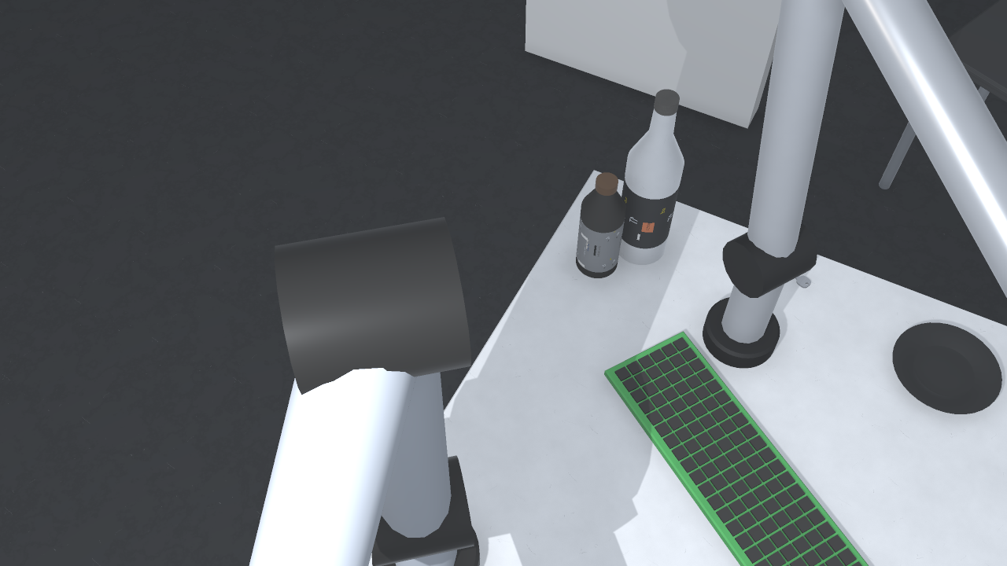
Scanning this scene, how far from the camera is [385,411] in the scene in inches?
23.00

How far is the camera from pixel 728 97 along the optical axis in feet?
8.459

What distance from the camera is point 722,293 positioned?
1389 mm

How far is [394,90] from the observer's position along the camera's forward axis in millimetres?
2722

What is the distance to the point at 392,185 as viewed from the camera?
2.519 meters

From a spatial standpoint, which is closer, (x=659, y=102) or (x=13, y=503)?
(x=659, y=102)

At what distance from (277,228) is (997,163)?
6.269 feet

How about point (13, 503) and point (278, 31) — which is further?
point (278, 31)

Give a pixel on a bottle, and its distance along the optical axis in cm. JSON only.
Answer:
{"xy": [652, 185], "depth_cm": 127.3}

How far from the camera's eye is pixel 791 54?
3.109 feet

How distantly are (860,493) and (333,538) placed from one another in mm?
845

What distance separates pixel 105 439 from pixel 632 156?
1.422 m

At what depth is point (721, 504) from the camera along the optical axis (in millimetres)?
1187

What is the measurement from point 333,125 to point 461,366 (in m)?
2.146

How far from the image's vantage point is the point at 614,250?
136.0 centimetres

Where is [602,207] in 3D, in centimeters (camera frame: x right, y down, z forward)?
(13.3, -10.2, 129.1)

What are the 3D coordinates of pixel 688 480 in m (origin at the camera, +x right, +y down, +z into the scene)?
(0.233, 0.249, 1.208)

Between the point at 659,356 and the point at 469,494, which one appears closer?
the point at 469,494
